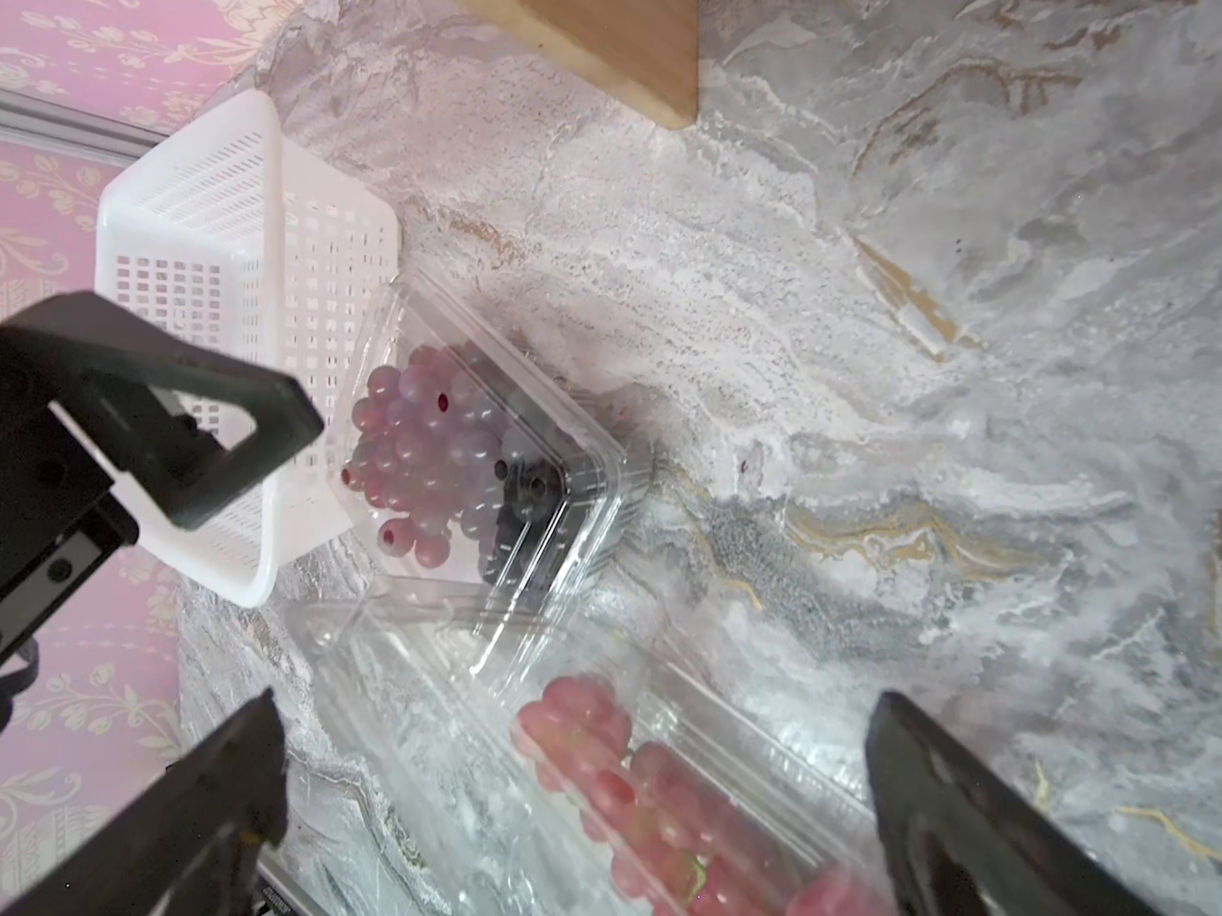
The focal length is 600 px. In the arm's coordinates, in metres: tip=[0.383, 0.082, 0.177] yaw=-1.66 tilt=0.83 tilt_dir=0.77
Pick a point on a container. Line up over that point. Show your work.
Container: pixel (490, 487)
Spot straight below the gripper: (852, 551)
Error right in the picture ≈ -0.132 m
Error up in the picture ≈ 0.018 m
Picture right, in the arm's axes = (cos(yaw), sin(yaw)) = (cos(-1.66), sin(-1.66)) = (-0.089, -0.996)
Picture up, in the arm's axes = (-sin(yaw), cos(yaw)) = (0.996, -0.089)
Move = error right × picture right + error up × picture up = -0.132 × (-0.089, -0.996) + 0.018 × (0.996, -0.089) = (0.030, 0.130) m
New position = tip + move = (0.383, 0.082) + (0.030, 0.130) = (0.413, 0.212) m
Length of the move = √(0.030² + 0.130²) = 0.133 m
Lined up already (within 0.02 m)? 0.133 ≥ 0.02, so no
